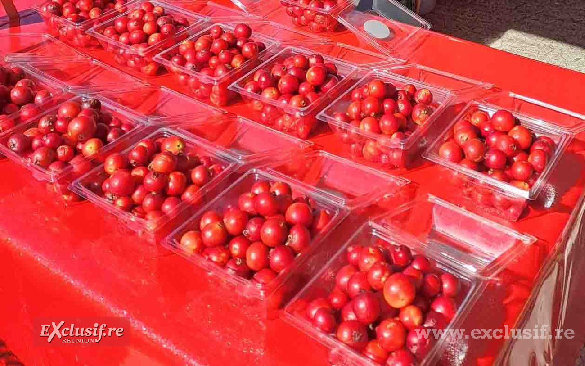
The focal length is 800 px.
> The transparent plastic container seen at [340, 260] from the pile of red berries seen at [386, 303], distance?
Best guess: 7 cm.
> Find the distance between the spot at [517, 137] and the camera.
It's roughly 77 cm from the lens.
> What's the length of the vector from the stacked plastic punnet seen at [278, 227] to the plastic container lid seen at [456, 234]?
17 cm or so.
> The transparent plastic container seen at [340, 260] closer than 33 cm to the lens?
no
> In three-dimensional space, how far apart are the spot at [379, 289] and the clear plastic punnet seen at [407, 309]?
Around 3 cm.
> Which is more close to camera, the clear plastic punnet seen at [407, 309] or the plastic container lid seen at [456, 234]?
The clear plastic punnet is nearer the lens.
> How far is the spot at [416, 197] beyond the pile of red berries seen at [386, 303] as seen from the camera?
Around 12 cm, I think.
